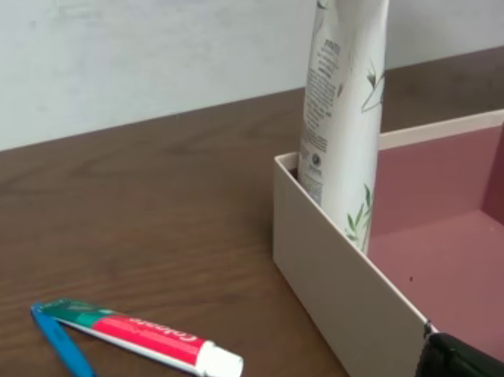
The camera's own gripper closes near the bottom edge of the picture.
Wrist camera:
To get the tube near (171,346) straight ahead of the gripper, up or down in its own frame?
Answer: down
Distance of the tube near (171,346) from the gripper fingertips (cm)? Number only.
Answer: 20.3
